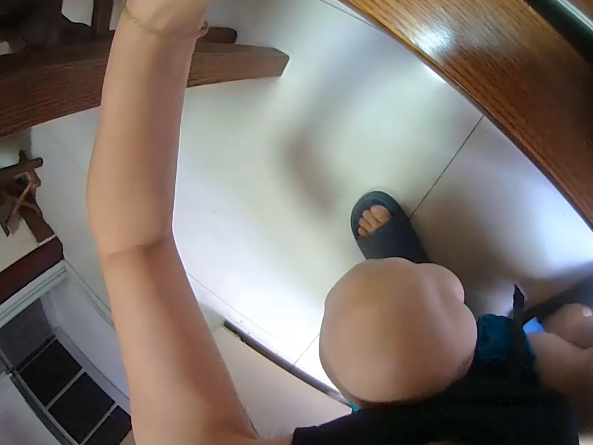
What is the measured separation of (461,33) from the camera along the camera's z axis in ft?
0.368

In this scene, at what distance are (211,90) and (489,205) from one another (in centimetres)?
60.4

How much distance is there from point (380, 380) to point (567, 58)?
23.5 centimetres

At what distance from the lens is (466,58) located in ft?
0.379

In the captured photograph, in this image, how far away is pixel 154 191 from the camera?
0.727ft

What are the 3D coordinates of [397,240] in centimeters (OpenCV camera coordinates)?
(19.5, 3.6, 63.4)

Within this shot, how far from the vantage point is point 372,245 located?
649 mm

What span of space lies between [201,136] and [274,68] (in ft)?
0.770

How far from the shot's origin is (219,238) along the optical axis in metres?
0.829

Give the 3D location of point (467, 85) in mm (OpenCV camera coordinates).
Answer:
(70, -58, 120)

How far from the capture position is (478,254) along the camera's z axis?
582 mm

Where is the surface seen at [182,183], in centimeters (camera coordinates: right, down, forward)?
(-28.6, -9.3, 80.1)

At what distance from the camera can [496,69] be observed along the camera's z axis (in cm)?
11.2

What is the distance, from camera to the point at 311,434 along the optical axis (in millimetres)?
246

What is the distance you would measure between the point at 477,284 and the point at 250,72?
617 mm

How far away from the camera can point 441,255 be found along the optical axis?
2.009ft
